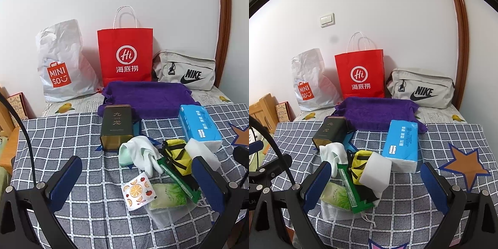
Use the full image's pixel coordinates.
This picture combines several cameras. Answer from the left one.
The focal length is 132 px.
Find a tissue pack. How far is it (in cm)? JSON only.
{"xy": [199, 125], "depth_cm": 32.2}
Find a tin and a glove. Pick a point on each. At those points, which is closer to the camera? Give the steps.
Tin: at (116, 129), depth: about 30.4 cm
Glove: at (144, 155), depth: about 27.5 cm
Depths: 27.5 < 30.4
Closer to the camera: glove
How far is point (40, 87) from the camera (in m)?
0.60
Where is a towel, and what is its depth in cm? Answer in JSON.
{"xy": [150, 97], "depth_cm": 52.6}
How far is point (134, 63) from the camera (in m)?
0.53
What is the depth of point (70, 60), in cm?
39.1
